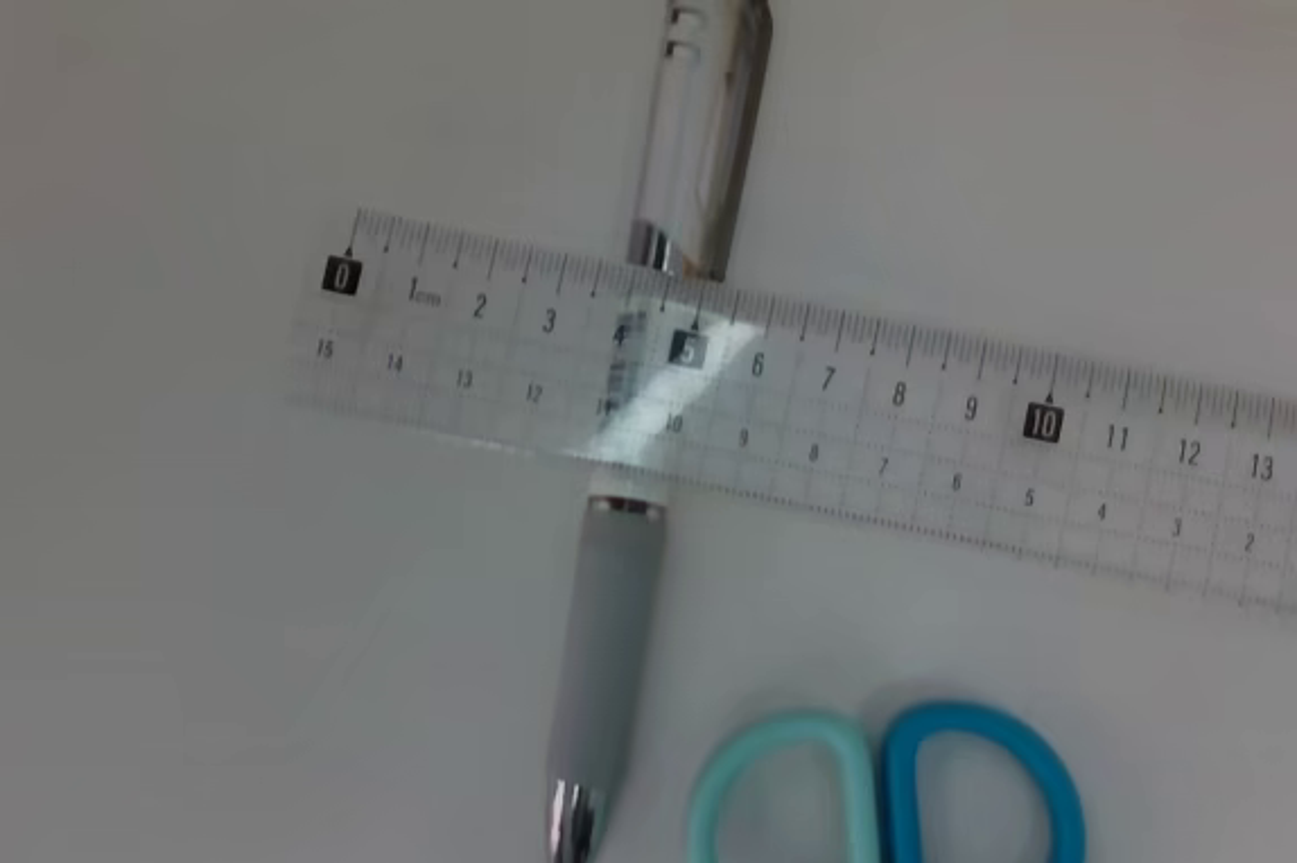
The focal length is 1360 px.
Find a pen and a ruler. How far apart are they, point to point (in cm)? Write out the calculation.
Pen: pixel (608, 656), depth ≈ 19.5 cm
Ruler: pixel (823, 416), depth ≈ 19.6 cm
Offset across the image ≈ 4.6 cm
Depth offset = 19.6 - 19.5 = 0.1 cm
Distance = sqrt(offset across the image^2 + depth offset^2) = sqrt(4.6^2 + 0.1^2) = 4.6 cm
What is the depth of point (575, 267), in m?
0.201
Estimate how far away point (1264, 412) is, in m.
0.192
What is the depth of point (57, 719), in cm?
20.5
